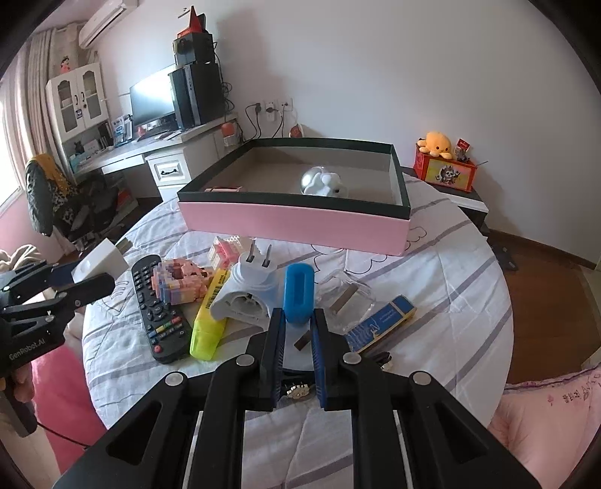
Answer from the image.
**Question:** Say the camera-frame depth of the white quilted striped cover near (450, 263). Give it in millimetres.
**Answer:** 211 millimetres

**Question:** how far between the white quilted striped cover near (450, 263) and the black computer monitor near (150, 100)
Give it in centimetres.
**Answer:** 181.3 centimetres

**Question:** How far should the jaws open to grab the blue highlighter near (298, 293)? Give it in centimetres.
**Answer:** 1.5 centimetres

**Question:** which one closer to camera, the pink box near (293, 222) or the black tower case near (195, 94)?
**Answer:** the pink box

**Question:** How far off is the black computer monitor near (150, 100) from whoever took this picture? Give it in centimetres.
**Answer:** 107.5 centimetres

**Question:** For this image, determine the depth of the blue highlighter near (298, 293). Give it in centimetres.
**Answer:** 11.5 centimetres

